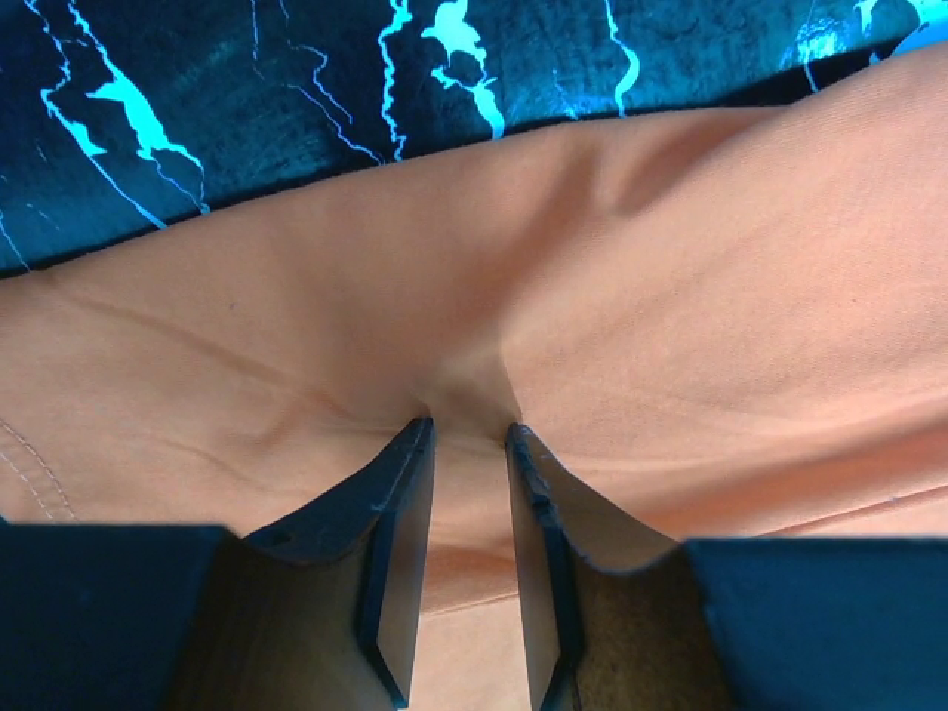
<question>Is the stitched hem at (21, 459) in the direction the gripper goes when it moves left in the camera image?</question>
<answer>Yes</answer>
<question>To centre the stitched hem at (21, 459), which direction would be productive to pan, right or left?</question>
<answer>Left</answer>
